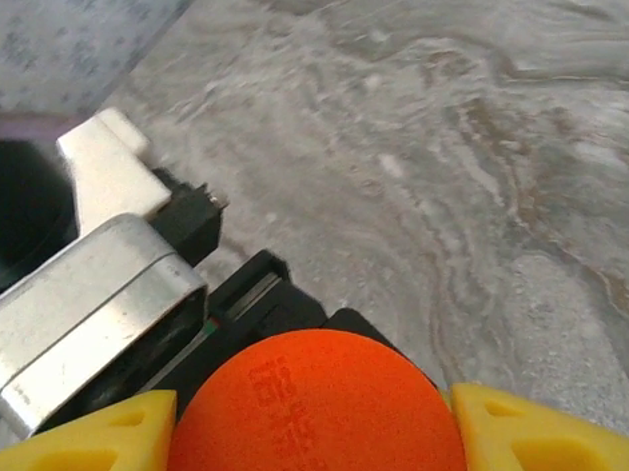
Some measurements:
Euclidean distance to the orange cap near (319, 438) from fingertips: 2 centimeters.
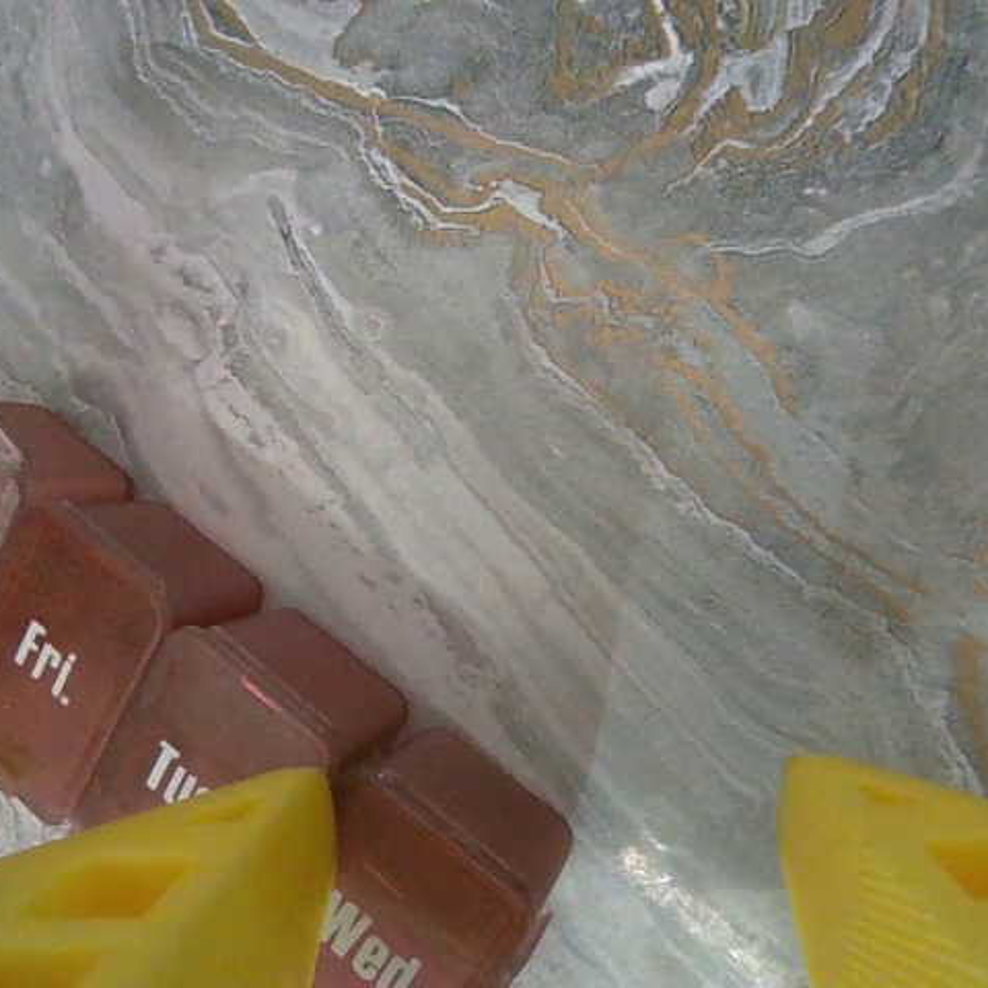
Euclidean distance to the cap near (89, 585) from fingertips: 7 centimeters.
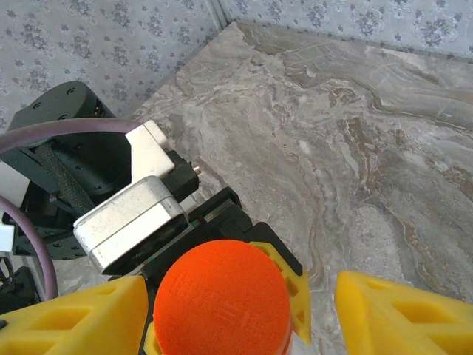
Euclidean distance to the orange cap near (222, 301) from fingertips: 1 centimeter.
